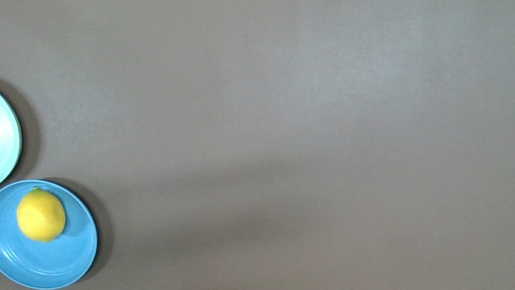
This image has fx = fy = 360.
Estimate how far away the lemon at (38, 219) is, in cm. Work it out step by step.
Actual span ≈ 7.7 cm
Edge pixels: (30, 237), (52, 194)
Span in the image = √((52 - 30)² + (237 - 194)²) = 48 px
Depth = focal length × actual span / span in the image = 360 × 7.7 / 48 = 57.8 cm
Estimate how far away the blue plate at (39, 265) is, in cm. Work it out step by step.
Actual span ≈ 19.9 cm
Edge pixels: (46, 181), (46, 289)
Span in the image = 289 - 181 = 108 px
Depth = focal length × actual span / span in the image = 360 × 19.9 / 108 = 66.3 cm
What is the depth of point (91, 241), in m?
0.630
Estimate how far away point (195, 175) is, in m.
0.622
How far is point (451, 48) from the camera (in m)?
0.575
